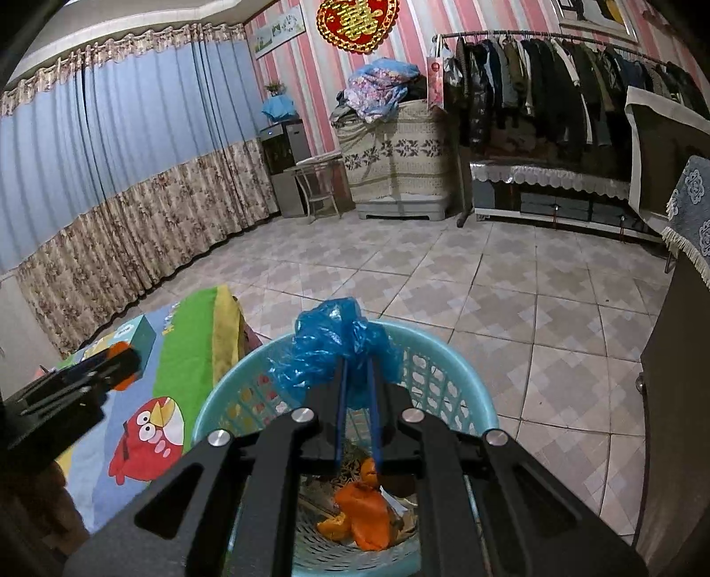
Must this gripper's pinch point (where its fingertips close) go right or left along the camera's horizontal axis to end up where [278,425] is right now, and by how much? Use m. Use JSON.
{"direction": "left", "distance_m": 0.023}

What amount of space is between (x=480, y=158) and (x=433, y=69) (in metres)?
0.695

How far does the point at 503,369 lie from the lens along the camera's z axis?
0.737m

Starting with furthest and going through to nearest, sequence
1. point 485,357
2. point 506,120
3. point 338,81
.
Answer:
1. point 338,81
2. point 506,120
3. point 485,357

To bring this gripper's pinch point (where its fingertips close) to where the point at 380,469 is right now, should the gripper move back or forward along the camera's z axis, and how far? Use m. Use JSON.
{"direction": "back", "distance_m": 0.068}

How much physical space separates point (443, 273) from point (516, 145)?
4.206 feet

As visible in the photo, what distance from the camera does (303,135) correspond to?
8.127 feet

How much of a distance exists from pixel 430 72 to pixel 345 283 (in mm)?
1404

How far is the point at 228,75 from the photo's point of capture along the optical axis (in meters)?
2.028

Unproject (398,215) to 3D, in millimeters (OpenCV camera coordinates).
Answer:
(321, -568, 1985)

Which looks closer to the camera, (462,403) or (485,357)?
(462,403)

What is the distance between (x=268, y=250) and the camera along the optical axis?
208.3cm

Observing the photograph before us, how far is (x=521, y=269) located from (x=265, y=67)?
10.482 feet

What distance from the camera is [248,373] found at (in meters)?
0.257

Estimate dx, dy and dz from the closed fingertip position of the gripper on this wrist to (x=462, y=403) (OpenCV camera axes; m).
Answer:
(0.088, 0.057, 0.072)

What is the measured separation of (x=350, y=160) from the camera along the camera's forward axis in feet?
6.342

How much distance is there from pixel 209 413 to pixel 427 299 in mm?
1018

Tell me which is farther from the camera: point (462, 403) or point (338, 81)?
point (338, 81)

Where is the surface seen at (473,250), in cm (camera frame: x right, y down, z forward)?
(64.8, -22.1, 139.7)

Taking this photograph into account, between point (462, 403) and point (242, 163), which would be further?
point (242, 163)

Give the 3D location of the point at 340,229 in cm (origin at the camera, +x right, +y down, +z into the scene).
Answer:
(-12.1, -48.9, 212.5)

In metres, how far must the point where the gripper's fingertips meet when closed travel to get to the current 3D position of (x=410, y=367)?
0.156

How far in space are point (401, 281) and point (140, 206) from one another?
2.270 metres

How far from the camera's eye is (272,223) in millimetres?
2800

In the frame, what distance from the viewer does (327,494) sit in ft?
0.935

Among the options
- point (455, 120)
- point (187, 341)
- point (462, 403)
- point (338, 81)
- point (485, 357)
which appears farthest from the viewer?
point (338, 81)

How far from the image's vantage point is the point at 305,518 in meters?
0.255
